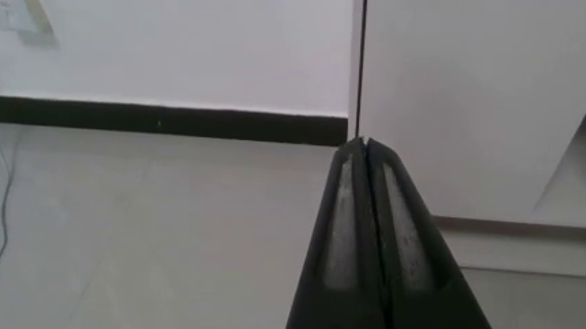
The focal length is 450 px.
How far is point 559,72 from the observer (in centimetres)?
38.1

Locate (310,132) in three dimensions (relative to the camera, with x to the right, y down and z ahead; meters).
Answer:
(0.033, -0.057, 0.789)

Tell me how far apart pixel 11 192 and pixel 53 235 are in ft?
0.426

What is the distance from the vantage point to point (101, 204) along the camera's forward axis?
0.742 m

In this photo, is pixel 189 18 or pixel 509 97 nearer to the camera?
pixel 509 97

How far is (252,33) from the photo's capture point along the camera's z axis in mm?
677

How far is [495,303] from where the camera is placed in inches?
23.39

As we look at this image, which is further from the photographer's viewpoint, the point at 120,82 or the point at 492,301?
the point at 120,82

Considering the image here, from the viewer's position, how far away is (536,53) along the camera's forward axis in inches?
14.66

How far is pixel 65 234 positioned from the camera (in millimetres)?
710

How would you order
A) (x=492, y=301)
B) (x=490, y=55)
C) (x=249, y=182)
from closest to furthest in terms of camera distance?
(x=490, y=55) < (x=492, y=301) < (x=249, y=182)

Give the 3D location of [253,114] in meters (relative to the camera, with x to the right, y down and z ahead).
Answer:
(-0.067, -0.086, 0.780)

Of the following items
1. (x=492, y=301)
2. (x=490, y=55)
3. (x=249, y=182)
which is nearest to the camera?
(x=490, y=55)

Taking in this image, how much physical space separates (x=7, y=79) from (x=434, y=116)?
2.433 feet

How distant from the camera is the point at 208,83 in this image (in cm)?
75.3

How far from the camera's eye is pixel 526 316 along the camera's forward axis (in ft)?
1.904

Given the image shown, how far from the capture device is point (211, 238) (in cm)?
69.3

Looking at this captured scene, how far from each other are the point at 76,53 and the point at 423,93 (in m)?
0.588

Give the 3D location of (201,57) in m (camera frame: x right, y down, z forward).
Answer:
(-0.144, -0.170, 0.720)

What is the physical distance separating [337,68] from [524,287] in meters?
0.433

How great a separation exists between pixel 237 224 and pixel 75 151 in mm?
341

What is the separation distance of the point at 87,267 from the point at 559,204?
26.20 inches
